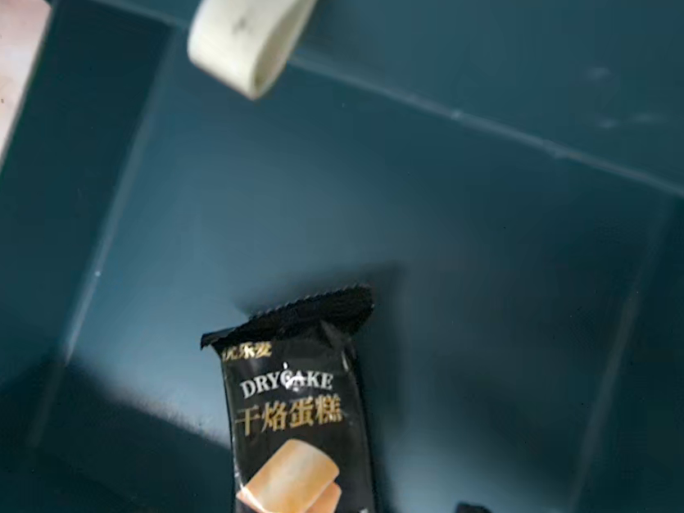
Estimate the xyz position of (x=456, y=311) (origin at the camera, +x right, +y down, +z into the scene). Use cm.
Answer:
(3.5, 1.6, 17.9)

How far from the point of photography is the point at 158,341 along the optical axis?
191 mm

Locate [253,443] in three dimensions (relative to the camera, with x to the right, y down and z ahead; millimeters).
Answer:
(-27, 51, 164)

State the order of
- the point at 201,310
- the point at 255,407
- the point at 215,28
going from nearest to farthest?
the point at 215,28 → the point at 255,407 → the point at 201,310

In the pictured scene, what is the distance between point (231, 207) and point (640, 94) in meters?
0.135

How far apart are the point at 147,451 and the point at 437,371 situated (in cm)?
10.2

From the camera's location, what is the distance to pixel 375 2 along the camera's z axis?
0.083m

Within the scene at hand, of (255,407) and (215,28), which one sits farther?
(255,407)

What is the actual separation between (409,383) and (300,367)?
0.037m

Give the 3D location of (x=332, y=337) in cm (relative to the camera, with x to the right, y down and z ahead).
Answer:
(-0.4, 2.2, 16.8)

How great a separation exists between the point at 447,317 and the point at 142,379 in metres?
0.107

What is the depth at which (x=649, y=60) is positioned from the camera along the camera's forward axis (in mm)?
71

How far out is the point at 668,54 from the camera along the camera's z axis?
0.069 m

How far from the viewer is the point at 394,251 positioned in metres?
0.181

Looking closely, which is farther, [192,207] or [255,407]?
[192,207]

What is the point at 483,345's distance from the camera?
0.178m

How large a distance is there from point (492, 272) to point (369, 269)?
0.038 m

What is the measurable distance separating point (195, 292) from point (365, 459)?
7.6 centimetres

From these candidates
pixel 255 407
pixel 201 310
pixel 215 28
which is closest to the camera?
pixel 215 28

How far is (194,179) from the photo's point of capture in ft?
0.625

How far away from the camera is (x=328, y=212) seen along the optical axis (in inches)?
7.24

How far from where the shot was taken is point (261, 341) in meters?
0.166

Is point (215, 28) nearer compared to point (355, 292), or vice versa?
point (215, 28)
